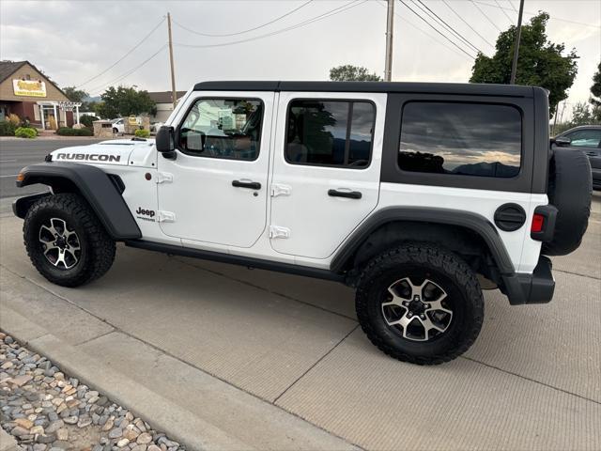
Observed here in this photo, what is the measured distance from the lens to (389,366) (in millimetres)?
2918

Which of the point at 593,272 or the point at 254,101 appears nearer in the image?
the point at 254,101

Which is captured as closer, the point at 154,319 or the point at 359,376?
the point at 359,376

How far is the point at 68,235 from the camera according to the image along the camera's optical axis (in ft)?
12.4

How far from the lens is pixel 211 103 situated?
135 inches

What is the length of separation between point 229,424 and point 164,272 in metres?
2.48

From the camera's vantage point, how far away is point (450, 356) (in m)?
2.85

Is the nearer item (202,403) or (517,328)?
(202,403)

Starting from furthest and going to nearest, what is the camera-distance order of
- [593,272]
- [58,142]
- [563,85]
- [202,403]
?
[58,142], [563,85], [593,272], [202,403]

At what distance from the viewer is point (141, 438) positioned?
217 centimetres

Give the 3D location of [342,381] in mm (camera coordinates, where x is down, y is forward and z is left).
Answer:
(985, 2729, -265)

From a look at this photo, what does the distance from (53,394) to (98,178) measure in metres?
1.83

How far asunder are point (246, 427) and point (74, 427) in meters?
0.89

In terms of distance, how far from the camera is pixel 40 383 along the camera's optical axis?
8.41 feet

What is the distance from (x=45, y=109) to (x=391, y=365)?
55982mm

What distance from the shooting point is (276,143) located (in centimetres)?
316

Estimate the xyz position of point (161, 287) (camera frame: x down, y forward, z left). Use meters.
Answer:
(0.59, 4.10, 1.33)

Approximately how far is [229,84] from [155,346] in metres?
2.03

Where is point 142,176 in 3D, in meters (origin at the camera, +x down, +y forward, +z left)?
(-0.42, 3.63, 1.33)

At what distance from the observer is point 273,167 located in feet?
10.4

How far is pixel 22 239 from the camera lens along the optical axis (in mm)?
5219

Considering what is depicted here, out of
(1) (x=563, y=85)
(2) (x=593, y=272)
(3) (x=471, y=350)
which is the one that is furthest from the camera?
(1) (x=563, y=85)

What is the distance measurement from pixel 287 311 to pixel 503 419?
71.9 inches
